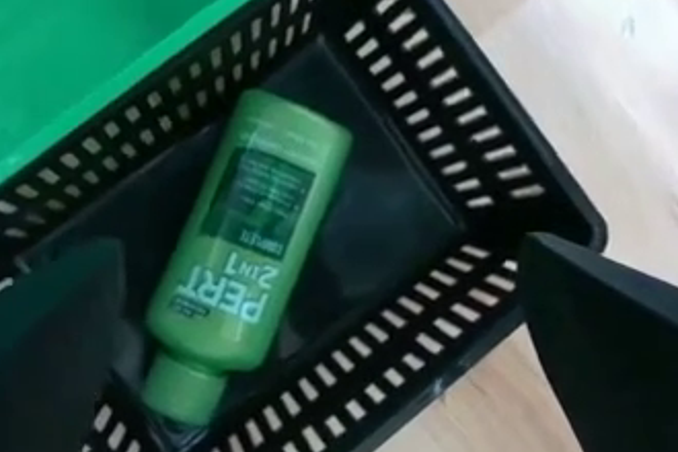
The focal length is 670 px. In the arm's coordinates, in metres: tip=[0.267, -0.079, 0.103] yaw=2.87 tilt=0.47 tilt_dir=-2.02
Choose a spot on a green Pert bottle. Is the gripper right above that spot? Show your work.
Green Pert bottle: at (245, 233)
Going straight down, the gripper lands at: (280, 255)
Gap right in the picture: about -0.011 m
Gap up in the picture: about 0.006 m
Picture right, in the arm's axes = (cos(yaw), sin(yaw)) = (cos(2.87), sin(2.87)) = (-0.963, 0.268)
Picture up, in the arm's axes = (-sin(yaw), cos(yaw)) = (-0.268, -0.963)
Move = gap right * picture right + gap up * picture up = -0.011 * (-0.963, 0.268) + 0.006 * (-0.268, -0.963) = (0.009, -0.009) m
Goal = tip + move = (0.267, -0.079) + (0.009, -0.009) = (0.276, -0.088) m
Distance to move = sqrt(0.009^2 + (-0.009)^2) = 0.013 m
Lined up (within 0.02 m)? 0.013 < 0.02, so yes
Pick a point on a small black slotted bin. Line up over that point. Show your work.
Small black slotted bin: at (440, 101)
Going straight down, the gripper lands at: (280, 255)
Gap right in the picture: about 0.048 m
Gap up in the picture: about 0.047 m
Picture right, in the arm's axes = (cos(yaw), sin(yaw)) = (cos(2.87), sin(2.87)) = (-0.963, 0.268)
Picture up, in the arm's axes = (-sin(yaw), cos(yaw)) = (-0.268, -0.963)
Move = gap right * picture right + gap up * picture up = 0.048 * (-0.963, 0.268) + 0.047 * (-0.268, -0.963) = (-0.059, -0.032) m
Goal = tip + move = (0.267, -0.079) + (-0.059, -0.032) = (0.208, -0.111) m
Distance to move = sqrt((-0.059)^2 + (-0.032)^2) = 0.067 m
Lined up to begin with (within 0.02 m)? 0.067 >= 0.02, so no
